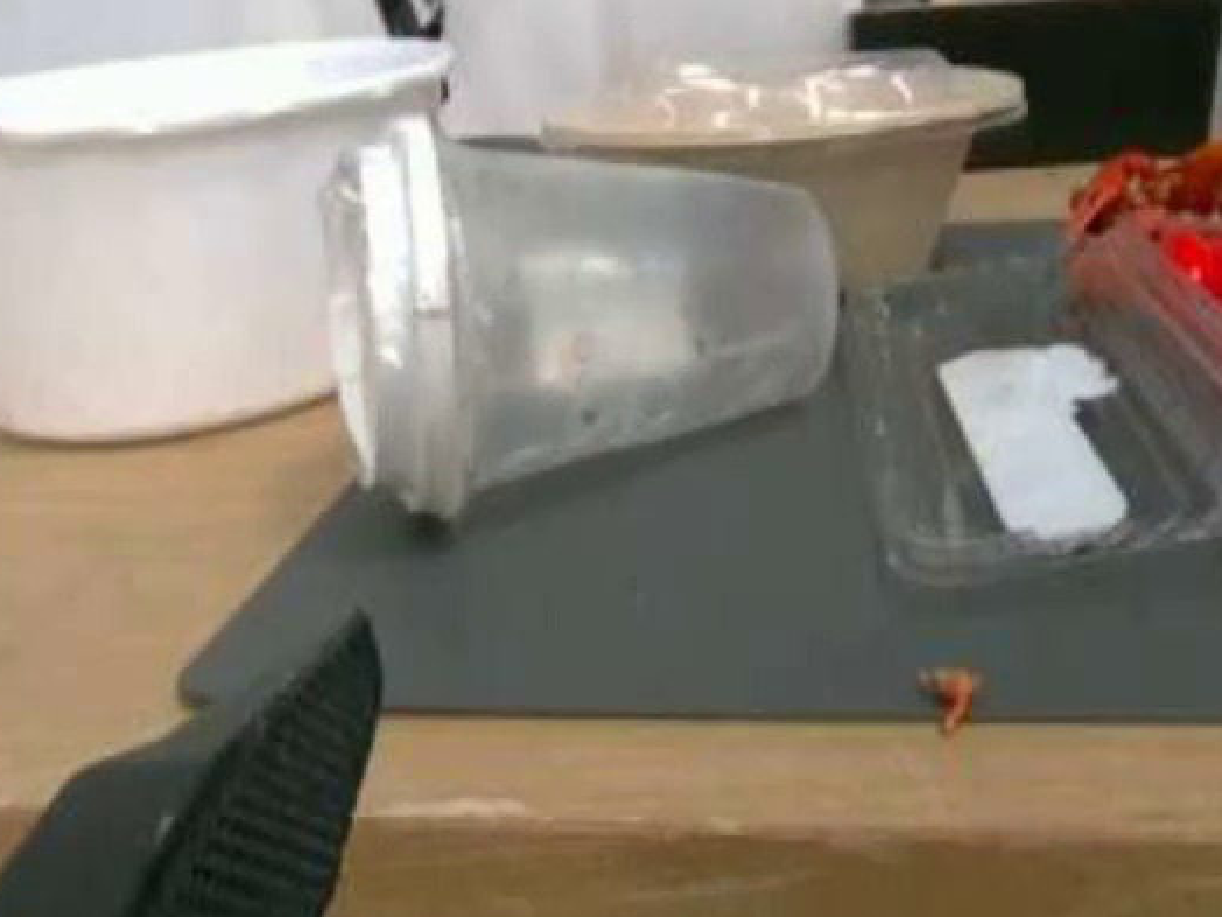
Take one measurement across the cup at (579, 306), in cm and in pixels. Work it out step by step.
Real span ≈ 16.3 cm
Edges: (333, 323), (837, 290)
Span in pixels = √((837 − 333)² + (323 − 290)²) = 505 px
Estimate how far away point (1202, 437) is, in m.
0.327
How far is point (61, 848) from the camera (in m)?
0.084
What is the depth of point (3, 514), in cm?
38.0
